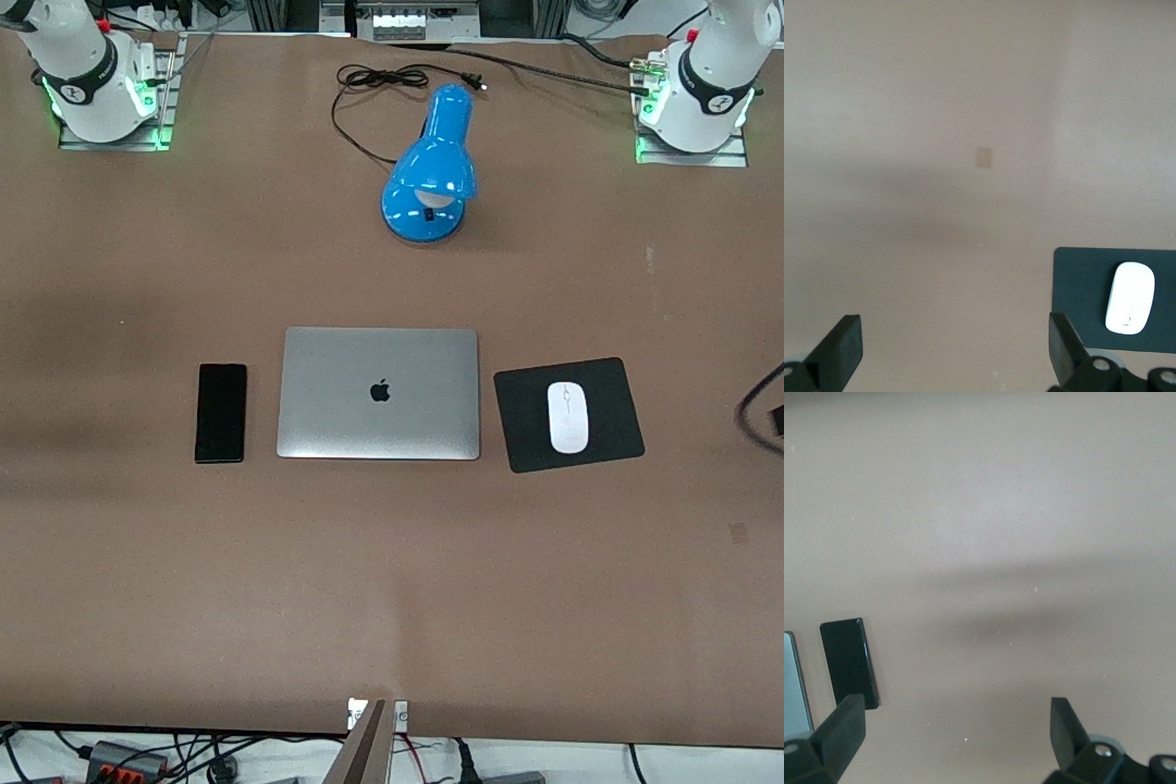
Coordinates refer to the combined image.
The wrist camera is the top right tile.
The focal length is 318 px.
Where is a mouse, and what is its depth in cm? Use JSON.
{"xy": [1129, 298], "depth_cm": 46.0}
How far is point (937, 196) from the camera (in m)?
0.487
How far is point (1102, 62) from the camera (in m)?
0.431
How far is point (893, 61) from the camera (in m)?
0.461
